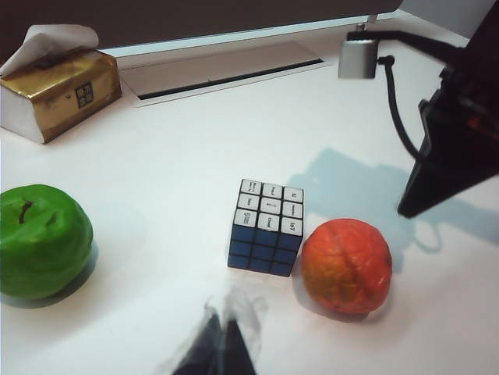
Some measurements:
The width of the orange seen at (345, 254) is 6.6 cm.
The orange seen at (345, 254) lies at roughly 25.9 cm from the camera.
